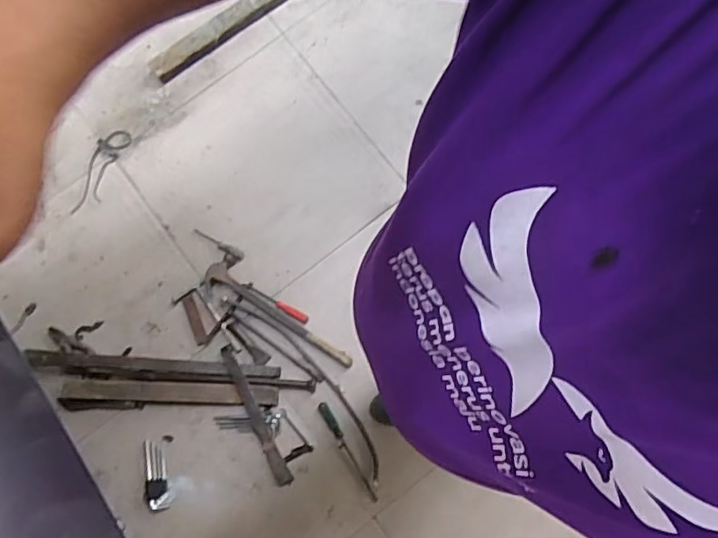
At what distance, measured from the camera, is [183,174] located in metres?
1.47

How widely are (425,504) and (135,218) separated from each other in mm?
1049

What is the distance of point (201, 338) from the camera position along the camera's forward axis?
4.563 ft

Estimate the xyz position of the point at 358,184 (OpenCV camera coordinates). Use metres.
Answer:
(-0.002, -0.225, 1.456)

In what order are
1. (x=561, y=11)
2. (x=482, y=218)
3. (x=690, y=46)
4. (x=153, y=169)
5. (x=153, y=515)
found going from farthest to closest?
1. (x=153, y=169)
2. (x=153, y=515)
3. (x=482, y=218)
4. (x=561, y=11)
5. (x=690, y=46)

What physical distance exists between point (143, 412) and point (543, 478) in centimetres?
123.0

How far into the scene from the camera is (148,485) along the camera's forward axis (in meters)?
1.34

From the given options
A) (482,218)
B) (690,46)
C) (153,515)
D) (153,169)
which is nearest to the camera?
(690,46)

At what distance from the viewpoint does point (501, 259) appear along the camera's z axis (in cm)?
28.3

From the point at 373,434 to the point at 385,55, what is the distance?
1.00 meters

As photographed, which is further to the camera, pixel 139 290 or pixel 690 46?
pixel 139 290

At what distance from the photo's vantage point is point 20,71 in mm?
194

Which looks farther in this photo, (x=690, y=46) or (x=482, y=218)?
(x=482, y=218)

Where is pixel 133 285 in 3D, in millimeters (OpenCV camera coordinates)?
(-589, 42, 1428)

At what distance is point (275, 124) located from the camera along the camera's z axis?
147.7 cm

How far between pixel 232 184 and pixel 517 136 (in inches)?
51.30

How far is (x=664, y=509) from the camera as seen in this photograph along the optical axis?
0.883 ft

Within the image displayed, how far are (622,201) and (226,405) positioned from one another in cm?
128.4

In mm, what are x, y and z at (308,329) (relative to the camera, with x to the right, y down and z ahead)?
(-129, 154, 1390)

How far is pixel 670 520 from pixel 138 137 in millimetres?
1516

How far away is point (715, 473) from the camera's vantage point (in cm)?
23.7

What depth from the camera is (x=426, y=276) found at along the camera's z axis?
1.189ft
